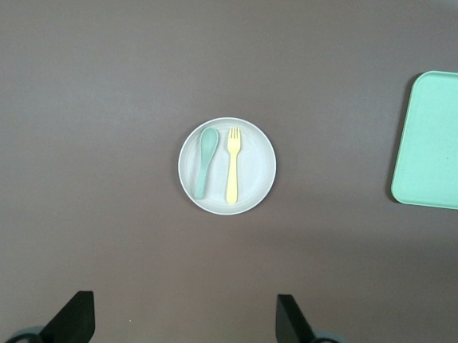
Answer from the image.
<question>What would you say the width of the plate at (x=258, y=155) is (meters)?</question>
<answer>That'd be about 0.203 meters.</answer>
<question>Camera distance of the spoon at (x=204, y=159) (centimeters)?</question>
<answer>I'd estimate 64.4 centimeters.</answer>
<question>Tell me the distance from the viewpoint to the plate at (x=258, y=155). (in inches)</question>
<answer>Looks like 25.5 inches.</answer>
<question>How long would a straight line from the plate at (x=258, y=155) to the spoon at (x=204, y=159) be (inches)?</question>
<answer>Close to 4.4 inches.</answer>
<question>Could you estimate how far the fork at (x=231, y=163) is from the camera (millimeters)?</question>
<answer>646 millimeters, roughly.</answer>
